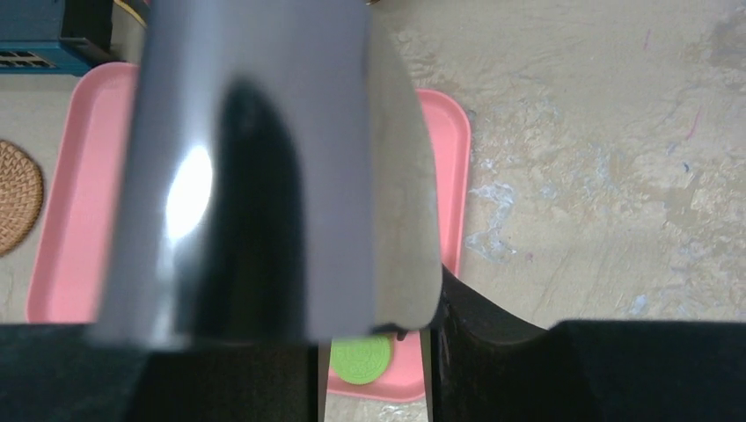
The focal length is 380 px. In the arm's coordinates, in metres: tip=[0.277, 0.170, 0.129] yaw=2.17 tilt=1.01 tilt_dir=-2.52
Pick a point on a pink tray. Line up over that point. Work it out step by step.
Pink tray: at (70, 259)
Spot straight below the gripper: (383, 258)
Offset right in the image ~ -0.239 m
Offset up in the image ~ -0.002 m
Image right, in the arm's axes = (cos(yaw), sin(yaw)) = (cos(2.17), sin(2.17)) = (-0.564, 0.826)
Image up, in the arm's axes = (-sin(yaw), cos(yaw)) = (-0.826, -0.564)
Move = offset right * image right + offset up * image up = -0.239 * (-0.564, 0.826) + (-0.002) * (-0.826, -0.564) = (0.136, -0.196) m
New position = tip + move = (0.277, 0.170) + (0.136, -0.196) = (0.413, -0.026) m
Length of the move = sqrt(0.136**2 + (-0.196)**2) = 0.239 m
Lined up to begin with (within 0.02 m)? 0.239 >= 0.02, so no
